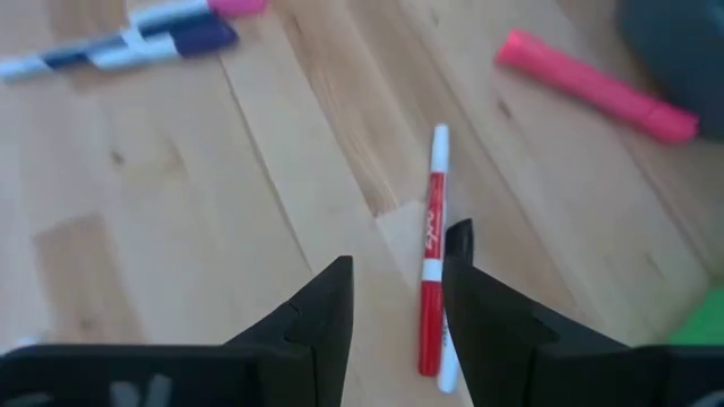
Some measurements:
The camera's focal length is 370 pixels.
The spot at pixel (74, 63) lies at roughly 8.8 inches from the camera.
From the spot at pixel (561, 95) to the spot at pixel (152, 317) it is 10.5 inches.
Measured in 3D, the distance from the red marker at (430, 277) to the spot at pixel (74, 63) is 9.8 inches.
The nearer to the camera, of the spot at pixel (561, 95) and the spot at pixel (350, 361), is the spot at pixel (350, 361).
From the lens, the red marker at (430, 277) is about 7.6 inches away.
The photo places the spot at pixel (445, 289) at a depth of 4.0 inches.
